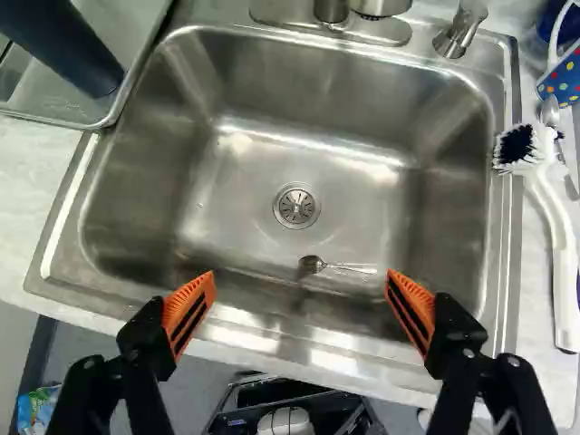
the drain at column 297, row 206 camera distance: 50.0 cm
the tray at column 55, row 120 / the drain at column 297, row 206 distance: 42.3 cm
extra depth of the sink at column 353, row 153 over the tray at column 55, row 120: 20.1 cm
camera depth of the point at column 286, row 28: 33.8 cm
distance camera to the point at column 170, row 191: 43.9 cm
